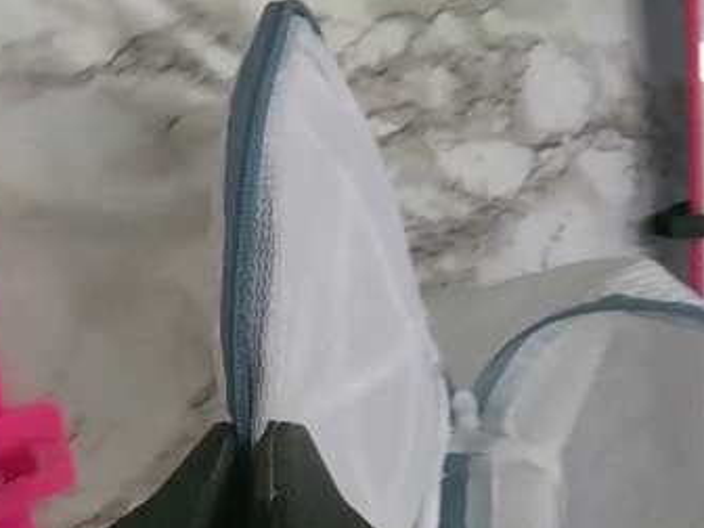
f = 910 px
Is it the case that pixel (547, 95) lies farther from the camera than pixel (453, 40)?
Yes

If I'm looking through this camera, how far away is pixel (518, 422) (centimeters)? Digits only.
27.7

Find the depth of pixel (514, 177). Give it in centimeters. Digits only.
42.7

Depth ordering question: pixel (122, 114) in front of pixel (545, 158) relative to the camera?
Yes

